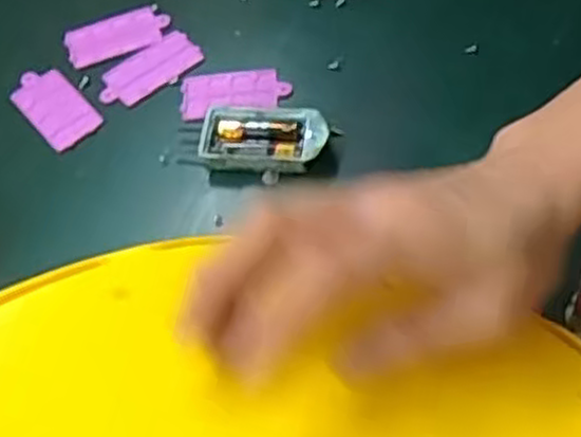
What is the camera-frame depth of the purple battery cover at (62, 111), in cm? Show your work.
Edge pixels: (24, 74), (82, 140)
True span across the view ≈ 5.6 cm
Span in pixels = √((82 − 24)² + (140 − 74)²) = 88 px
Focal length ≈ 800 px
Depth = focal length × true span ÷ span in pixels = 800 × 5.6 ÷ 88 = 50.9 cm
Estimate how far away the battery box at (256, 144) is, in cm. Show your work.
Edge pixels: (199, 139), (329, 141)
True span across the view ≈ 7.8 cm
Span in pixels = √((329 − 199)² + (141 − 139)²) = 130 px
Depth = focal length × true span ÷ span in pixels = 800 × 7.8 ÷ 130 = 48.0 cm
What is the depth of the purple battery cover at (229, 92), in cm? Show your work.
Edge pixels: (181, 100), (292, 88)
True span across the view ≈ 7.2 cm
Span in pixels = √((292 − 181)² + (100 − 88)²) = 112 px
Depth = focal length × true span ÷ span in pixels = 800 × 7.2 ÷ 112 = 51.4 cm
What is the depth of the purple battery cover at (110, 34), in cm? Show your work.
Edge pixels: (67, 54), (170, 20)
True span across the view ≈ 7.6 cm
Span in pixels = √((170 − 67)² + (54 − 20)²) = 108 px
Depth = focal length × true span ÷ span in pixels = 800 × 7.6 ÷ 108 = 56.3 cm
